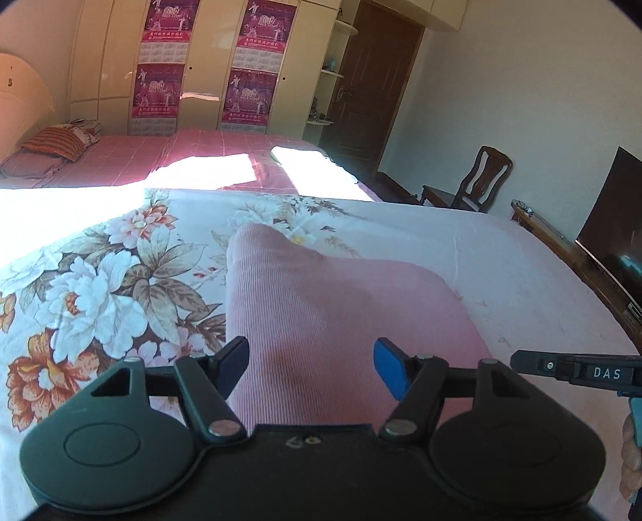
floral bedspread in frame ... yes
